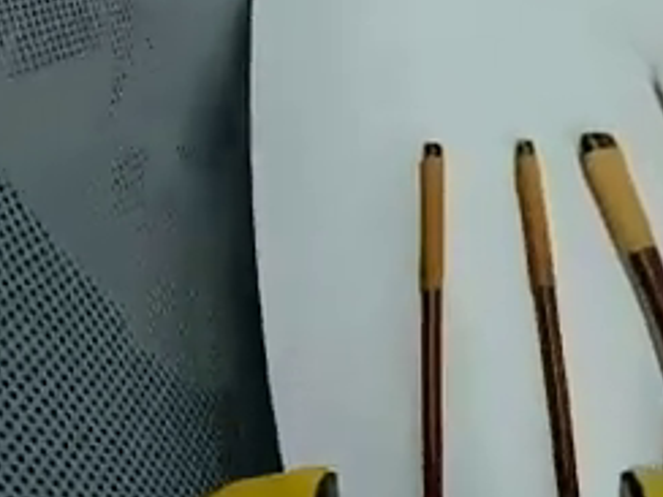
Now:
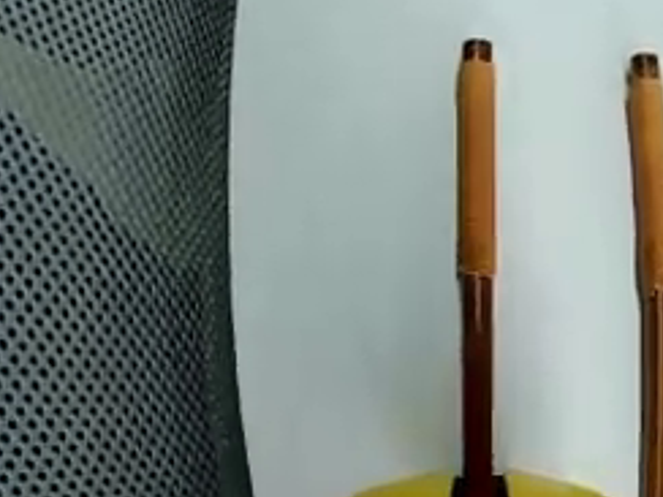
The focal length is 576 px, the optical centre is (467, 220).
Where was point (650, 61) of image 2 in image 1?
[528, 145]
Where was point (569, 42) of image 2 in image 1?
[474, 137]
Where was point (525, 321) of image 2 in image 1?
[456, 314]
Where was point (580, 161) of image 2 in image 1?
[485, 212]
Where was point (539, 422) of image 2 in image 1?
[472, 378]
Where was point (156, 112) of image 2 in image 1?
[200, 201]
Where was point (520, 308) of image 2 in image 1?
[452, 306]
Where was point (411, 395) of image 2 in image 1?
[385, 367]
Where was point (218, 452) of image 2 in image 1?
[250, 436]
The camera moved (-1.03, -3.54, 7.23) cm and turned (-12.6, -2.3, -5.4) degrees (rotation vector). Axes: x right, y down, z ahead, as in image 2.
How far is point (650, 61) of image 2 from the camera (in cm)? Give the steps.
Same point in image 1: (528, 145)
Lens distortion: too large to triangulate
Depth by eye ≈ 14.6 cm
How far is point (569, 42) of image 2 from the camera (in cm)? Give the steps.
Same point in image 1: (474, 137)
Lens distortion: too large to triangulate
Depth by eye ≈ 15.1 cm
